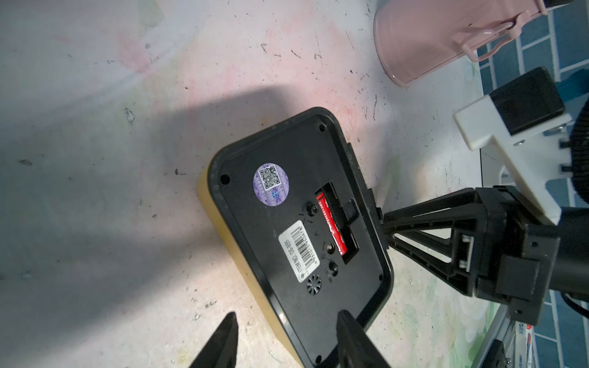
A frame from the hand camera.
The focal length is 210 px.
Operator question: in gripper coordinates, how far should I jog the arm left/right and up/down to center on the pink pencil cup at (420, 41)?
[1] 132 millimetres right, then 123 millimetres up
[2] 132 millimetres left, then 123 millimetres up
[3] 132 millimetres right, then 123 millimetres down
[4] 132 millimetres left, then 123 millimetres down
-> [1]
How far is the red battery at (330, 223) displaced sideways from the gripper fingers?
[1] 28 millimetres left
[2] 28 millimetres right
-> [2]
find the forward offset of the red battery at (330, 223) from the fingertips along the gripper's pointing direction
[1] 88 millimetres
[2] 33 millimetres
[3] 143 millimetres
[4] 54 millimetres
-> [4]
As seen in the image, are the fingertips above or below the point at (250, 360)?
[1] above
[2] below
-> [1]
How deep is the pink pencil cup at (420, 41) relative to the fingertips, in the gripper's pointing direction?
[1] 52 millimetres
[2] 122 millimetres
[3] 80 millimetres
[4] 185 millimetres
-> [4]
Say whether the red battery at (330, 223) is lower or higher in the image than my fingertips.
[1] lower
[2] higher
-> [2]
